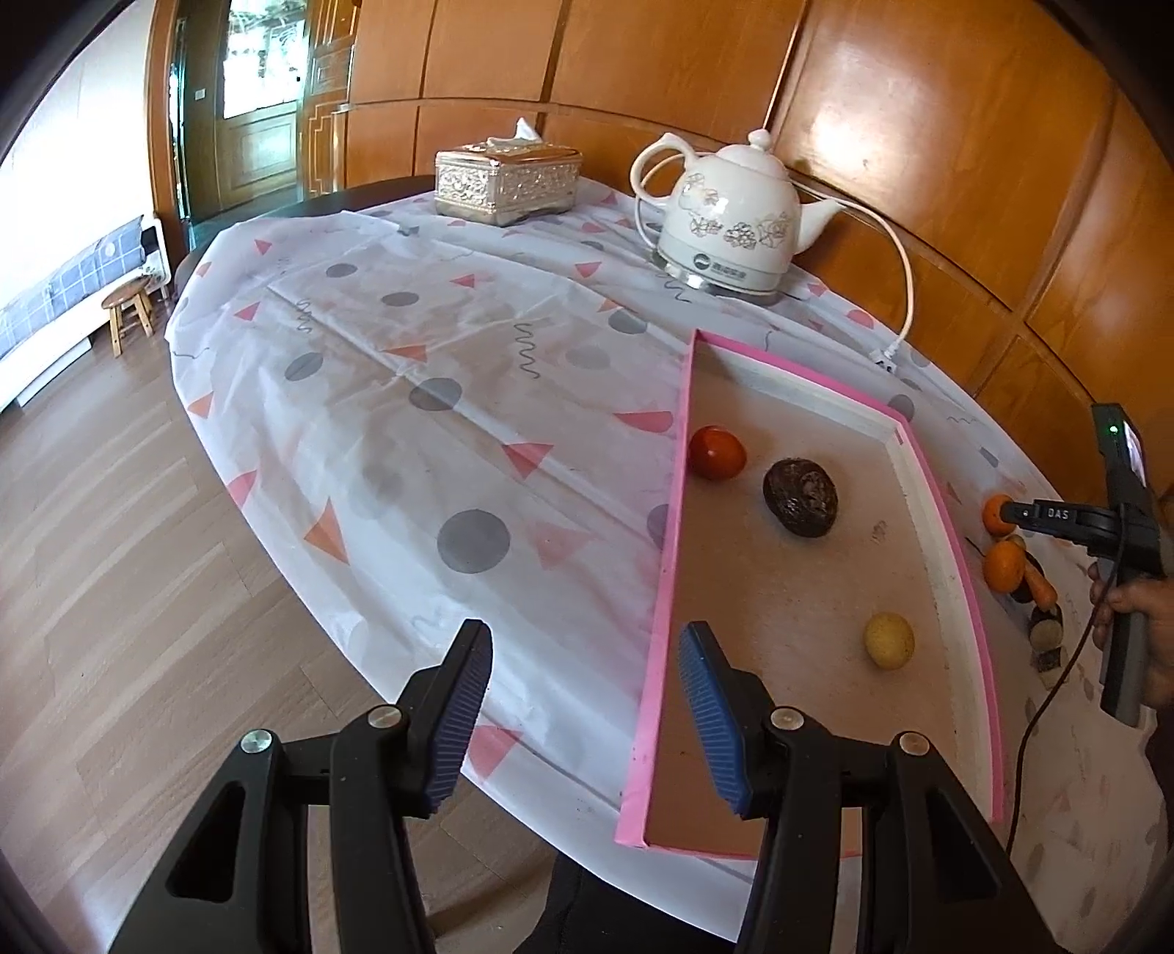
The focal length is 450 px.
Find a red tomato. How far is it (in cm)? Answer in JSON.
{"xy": [717, 453], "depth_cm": 22.1}
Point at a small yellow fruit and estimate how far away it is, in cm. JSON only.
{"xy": [890, 641], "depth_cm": 16.7}
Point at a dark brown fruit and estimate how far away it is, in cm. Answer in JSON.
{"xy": [800, 497], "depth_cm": 20.9}
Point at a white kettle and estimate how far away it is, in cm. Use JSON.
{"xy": [734, 213], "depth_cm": 35.6}
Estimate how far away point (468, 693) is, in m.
0.091
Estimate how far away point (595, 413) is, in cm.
25.7
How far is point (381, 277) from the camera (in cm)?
34.1
